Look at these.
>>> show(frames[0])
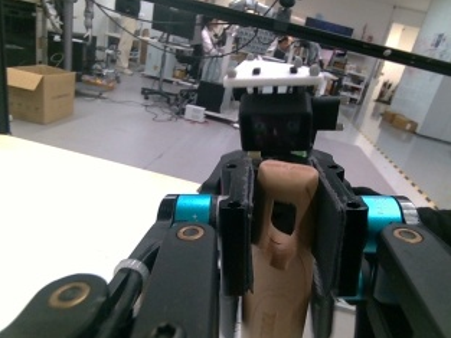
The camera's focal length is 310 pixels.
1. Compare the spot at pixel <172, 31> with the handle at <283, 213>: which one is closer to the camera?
the handle at <283, 213>
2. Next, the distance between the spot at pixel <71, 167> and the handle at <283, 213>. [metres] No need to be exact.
0.6 m
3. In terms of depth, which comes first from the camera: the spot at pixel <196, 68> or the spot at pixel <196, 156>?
the spot at pixel <196, 156>
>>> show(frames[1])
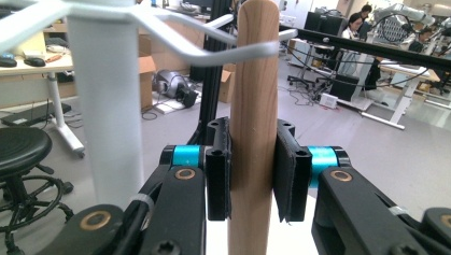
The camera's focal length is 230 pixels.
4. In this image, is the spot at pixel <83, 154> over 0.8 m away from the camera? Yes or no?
yes
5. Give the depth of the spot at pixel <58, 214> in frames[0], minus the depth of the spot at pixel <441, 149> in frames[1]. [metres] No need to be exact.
-2.0 m
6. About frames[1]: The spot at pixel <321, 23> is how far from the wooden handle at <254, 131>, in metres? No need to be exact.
3.8 m
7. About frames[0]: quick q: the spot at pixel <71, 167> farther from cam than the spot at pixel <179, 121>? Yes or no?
no
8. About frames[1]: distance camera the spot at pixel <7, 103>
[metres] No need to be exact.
1.5 m
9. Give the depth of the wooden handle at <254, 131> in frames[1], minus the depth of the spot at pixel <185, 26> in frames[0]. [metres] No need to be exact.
-3.5 m
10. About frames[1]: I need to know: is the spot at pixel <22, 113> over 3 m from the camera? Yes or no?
no
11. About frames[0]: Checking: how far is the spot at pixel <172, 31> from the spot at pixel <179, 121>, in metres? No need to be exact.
1.1 m
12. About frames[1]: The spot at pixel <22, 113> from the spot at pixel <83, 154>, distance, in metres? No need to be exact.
0.8 m
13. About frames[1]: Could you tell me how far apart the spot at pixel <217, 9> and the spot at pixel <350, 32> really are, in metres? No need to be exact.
2.9 m
